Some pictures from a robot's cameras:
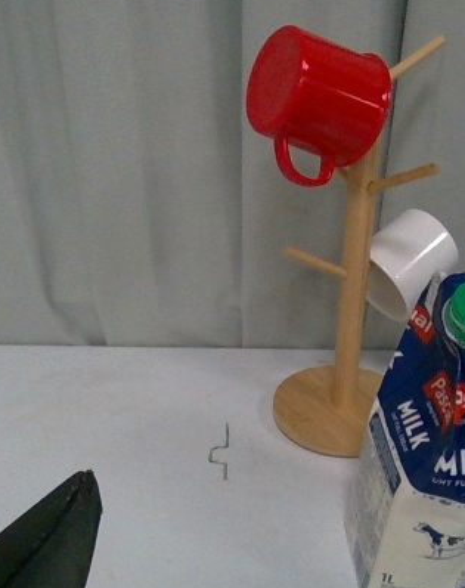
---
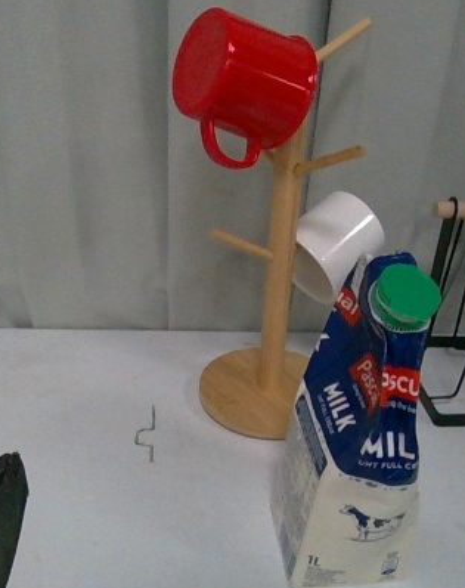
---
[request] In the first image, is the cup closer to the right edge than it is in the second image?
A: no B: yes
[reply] B
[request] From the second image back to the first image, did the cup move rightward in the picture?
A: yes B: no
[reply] A
